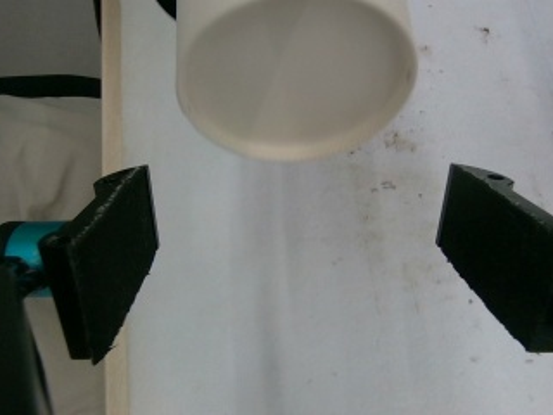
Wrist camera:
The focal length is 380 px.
Query: What's the camera's distance to the point at (234, 350) in meters?
Result: Approx. 0.206 meters.
Query: I need to know which is nearer the camera, the point at (187, 365) or the point at (165, 153).
Result: The point at (187, 365).
Query: If I'm looking through this camera, how far away is the point at (47, 312) in meters?
Result: Approx. 0.326 meters.
